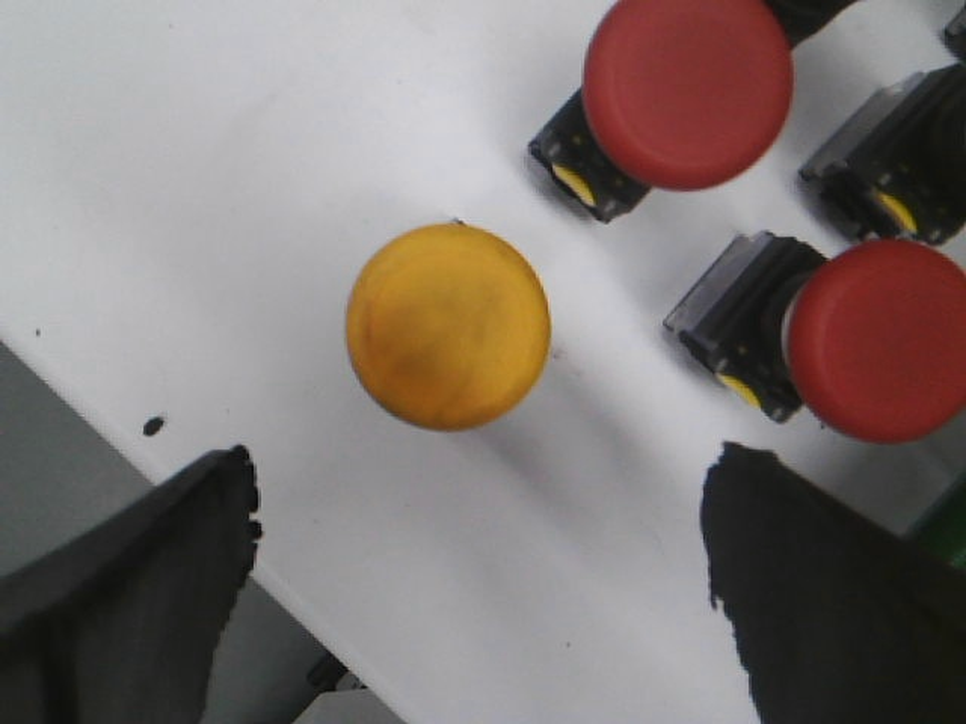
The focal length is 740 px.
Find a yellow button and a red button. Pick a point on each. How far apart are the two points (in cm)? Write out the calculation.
Yellow button: pixel (447, 317), depth ~ 13.5 cm
Red button: pixel (686, 76), depth ~ 13.4 cm
Gap in the image plane ~ 6.1 cm
Depth gap = 13.5 - 13.4 = 0.1 cm
Distance = sqrt(gap in the image plane**2 + depth gap**2) = sqrt(6.1**2 + 0.1**2) = 6.1 cm
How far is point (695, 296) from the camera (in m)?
0.208
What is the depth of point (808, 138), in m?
0.213
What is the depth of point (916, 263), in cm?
14.0
